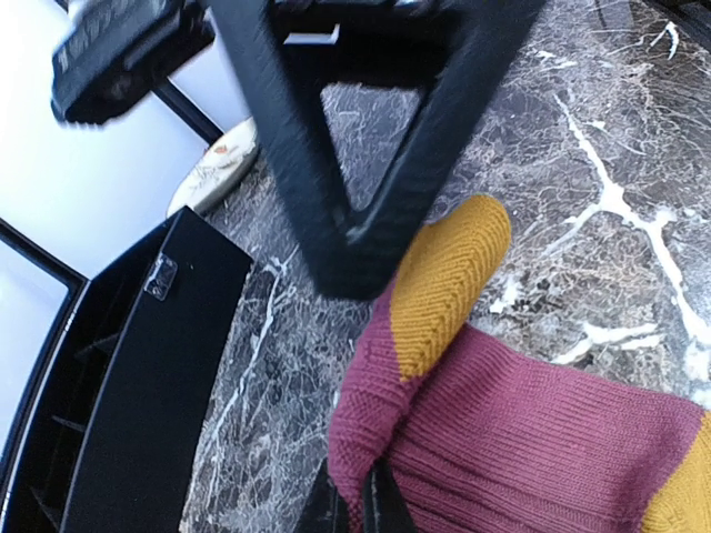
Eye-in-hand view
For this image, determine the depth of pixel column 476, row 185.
The depth is 20.6cm.
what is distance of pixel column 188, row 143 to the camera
Estimated at 72.0cm.
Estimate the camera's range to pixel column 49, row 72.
Its depth is about 46.5cm.
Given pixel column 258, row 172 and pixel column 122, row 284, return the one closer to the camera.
Going with pixel column 122, row 284.
